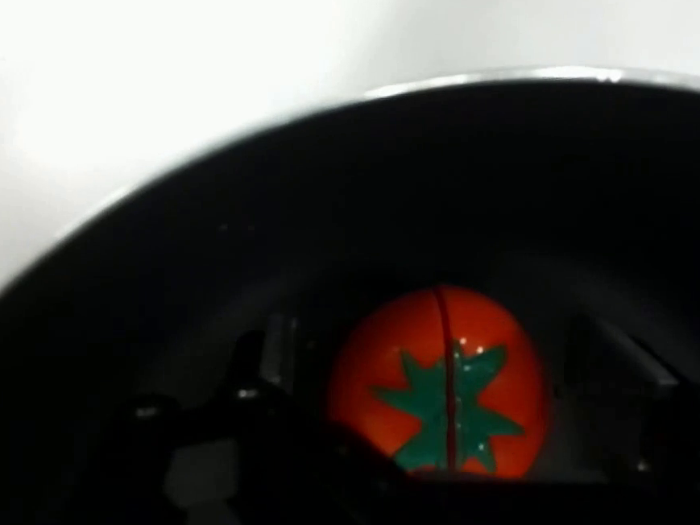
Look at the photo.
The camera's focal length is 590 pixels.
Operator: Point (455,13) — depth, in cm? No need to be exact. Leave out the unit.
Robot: 20
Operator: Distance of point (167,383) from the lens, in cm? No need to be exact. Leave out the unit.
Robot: 17
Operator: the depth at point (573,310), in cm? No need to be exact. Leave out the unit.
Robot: 18
